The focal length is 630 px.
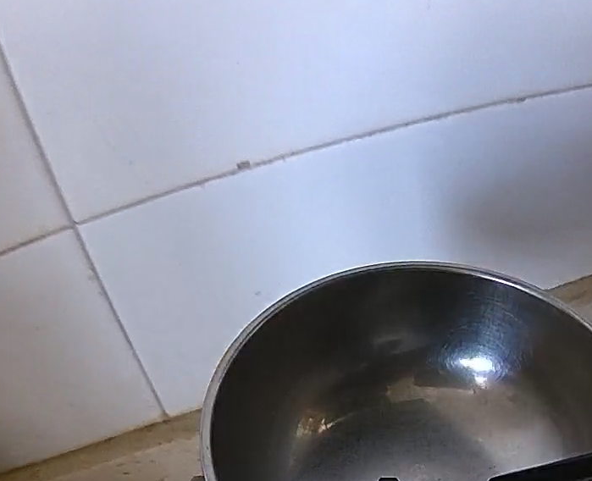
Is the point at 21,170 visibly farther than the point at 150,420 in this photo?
No

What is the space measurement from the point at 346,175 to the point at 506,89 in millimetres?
80

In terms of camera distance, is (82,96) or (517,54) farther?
(517,54)

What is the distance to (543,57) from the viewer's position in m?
0.251

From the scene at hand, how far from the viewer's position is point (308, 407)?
16.8cm

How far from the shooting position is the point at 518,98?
26.2 centimetres

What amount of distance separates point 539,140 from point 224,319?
168 mm

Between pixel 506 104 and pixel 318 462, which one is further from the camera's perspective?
pixel 506 104

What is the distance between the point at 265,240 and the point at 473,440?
13.0 cm

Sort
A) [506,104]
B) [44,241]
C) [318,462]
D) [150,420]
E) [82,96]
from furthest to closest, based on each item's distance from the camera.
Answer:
1. [150,420]
2. [506,104]
3. [44,241]
4. [82,96]
5. [318,462]

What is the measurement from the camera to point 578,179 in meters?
0.297

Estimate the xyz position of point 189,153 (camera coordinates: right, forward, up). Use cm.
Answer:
(-4.0, 23.4, 3.3)

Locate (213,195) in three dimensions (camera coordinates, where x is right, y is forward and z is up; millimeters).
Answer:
(-32, 247, 18)

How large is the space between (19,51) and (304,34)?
9.9 centimetres

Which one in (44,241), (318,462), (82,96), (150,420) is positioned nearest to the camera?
(318,462)

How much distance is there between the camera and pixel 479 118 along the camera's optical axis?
0.856 ft

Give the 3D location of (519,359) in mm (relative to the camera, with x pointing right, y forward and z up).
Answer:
(64, 170, -33)

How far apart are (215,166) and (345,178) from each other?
54 millimetres

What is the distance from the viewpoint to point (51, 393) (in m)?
0.277

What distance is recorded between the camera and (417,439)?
16.9 centimetres

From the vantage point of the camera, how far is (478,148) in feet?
0.885

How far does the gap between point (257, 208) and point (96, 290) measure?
0.076 m

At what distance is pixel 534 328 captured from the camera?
0.543 feet
